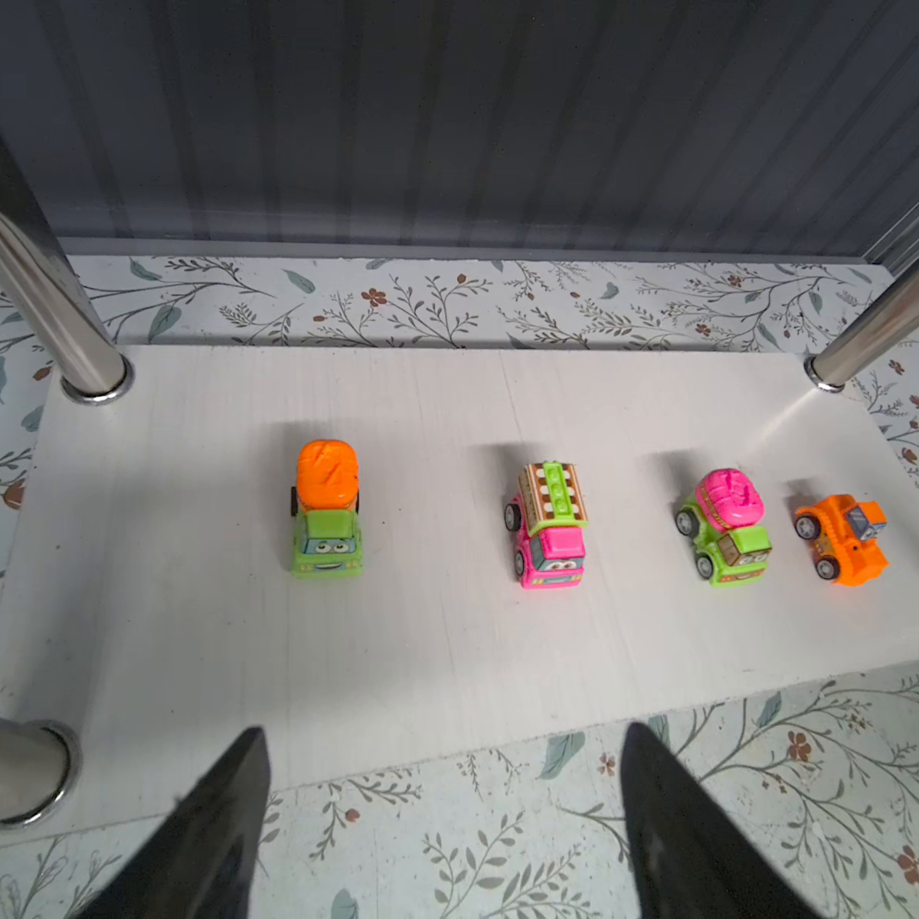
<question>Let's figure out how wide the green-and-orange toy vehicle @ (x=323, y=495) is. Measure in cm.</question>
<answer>Something like 2.8 cm.</answer>
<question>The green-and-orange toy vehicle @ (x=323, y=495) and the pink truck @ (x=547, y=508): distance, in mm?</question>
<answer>I'd say 98 mm.</answer>
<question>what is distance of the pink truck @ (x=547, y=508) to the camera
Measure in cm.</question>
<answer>Looks like 23.1 cm.</answer>
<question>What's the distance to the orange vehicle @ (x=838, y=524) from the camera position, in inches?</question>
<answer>It's 11.0 in away.</answer>
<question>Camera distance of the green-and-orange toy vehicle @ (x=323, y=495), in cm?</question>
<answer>I'd estimate 21.0 cm.</answer>
